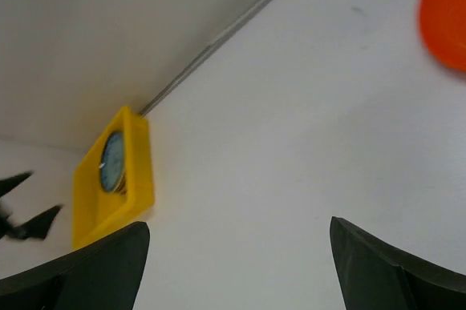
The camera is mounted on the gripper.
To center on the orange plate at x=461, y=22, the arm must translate right.
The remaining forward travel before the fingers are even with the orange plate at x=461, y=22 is 212 millimeters.
